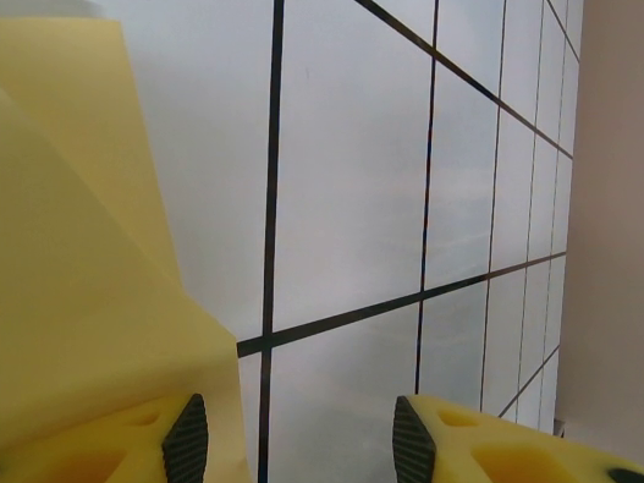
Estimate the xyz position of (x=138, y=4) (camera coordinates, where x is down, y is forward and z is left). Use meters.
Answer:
(-0.043, 0.086, 0.033)

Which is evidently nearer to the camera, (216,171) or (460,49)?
(216,171)

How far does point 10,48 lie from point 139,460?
0.205 feet

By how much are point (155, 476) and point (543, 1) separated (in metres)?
0.404

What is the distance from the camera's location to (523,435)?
0.074m

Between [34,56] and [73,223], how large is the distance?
0.026m

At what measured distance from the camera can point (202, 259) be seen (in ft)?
0.338

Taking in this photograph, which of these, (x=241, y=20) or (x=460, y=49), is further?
(x=460, y=49)

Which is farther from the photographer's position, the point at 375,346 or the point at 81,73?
the point at 375,346

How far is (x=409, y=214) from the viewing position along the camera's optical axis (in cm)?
19.1

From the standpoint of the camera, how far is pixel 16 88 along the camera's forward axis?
0.069 meters

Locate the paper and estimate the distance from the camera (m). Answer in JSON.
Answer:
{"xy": [26, 250], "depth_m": 0.069}

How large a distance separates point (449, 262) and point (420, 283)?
0.033 meters

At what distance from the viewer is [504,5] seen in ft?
0.911

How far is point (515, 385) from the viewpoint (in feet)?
1.211

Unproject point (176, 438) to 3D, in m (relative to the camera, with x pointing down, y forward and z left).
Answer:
(0.031, 0.075, 0.023)

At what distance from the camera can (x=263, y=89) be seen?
4.54 inches

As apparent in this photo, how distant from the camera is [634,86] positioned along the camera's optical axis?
21.87 inches
